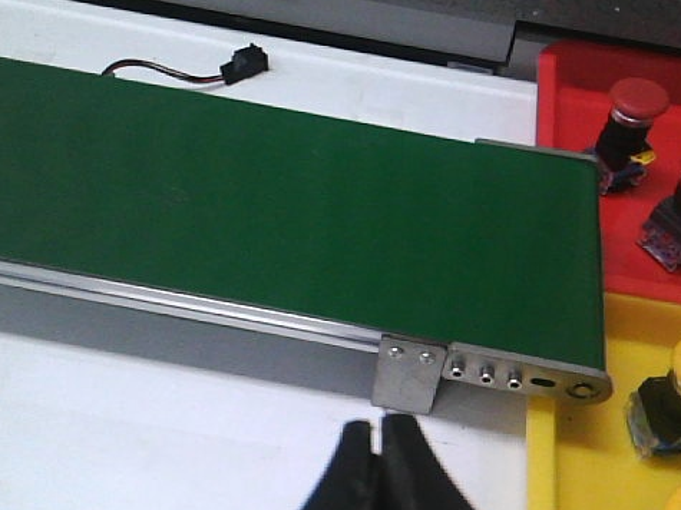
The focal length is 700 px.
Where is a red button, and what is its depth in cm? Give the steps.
Location: (638, 96)
Opposite edges: (612, 98), (668, 98)
Size in pixels = 668 − 612 = 56 px
Physical size ≈ 3.5 cm
Depth = focal length × physical size ÷ size in pixels = 700 × 3.5 ÷ 56 = 43.8 cm
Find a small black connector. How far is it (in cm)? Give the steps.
Location: (250, 60)
Opposite edges: (221, 72), (265, 54)
Size in pixels = √((265 − 221)² + (72 − 54)²) = 48 px
Physical size ≈ 3.8 cm
Depth = focal length × physical size ÷ size in pixels = 700 × 3.8 ÷ 48 = 55.4 cm
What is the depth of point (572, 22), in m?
0.54
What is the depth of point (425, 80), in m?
0.58
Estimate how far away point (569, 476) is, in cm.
37.8
